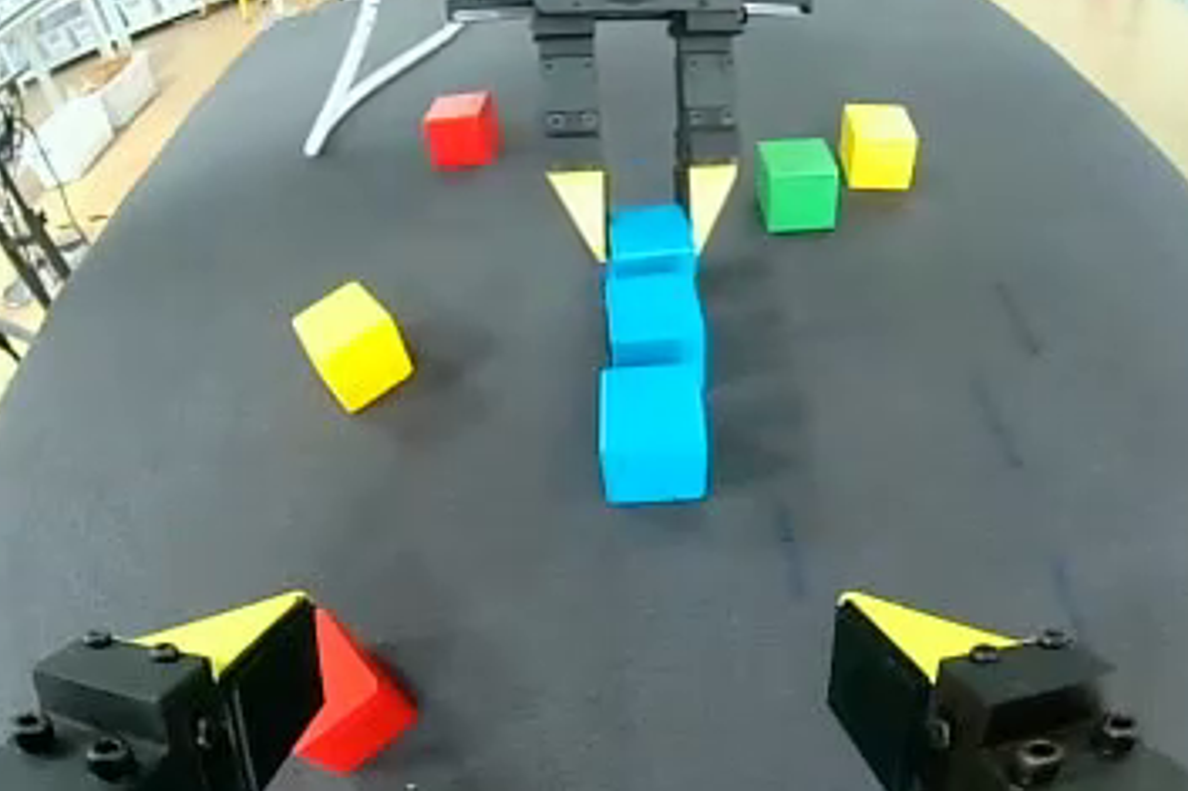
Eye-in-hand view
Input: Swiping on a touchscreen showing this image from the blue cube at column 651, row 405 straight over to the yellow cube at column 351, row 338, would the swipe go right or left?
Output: Left.
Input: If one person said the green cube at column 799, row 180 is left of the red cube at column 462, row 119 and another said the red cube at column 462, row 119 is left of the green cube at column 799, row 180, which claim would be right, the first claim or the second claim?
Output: The second claim.
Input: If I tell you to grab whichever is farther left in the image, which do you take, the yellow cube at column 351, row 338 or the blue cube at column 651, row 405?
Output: The yellow cube.
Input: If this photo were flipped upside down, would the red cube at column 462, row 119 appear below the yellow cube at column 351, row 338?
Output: Yes.
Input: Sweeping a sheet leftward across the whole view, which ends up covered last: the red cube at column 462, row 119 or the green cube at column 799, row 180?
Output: The red cube.
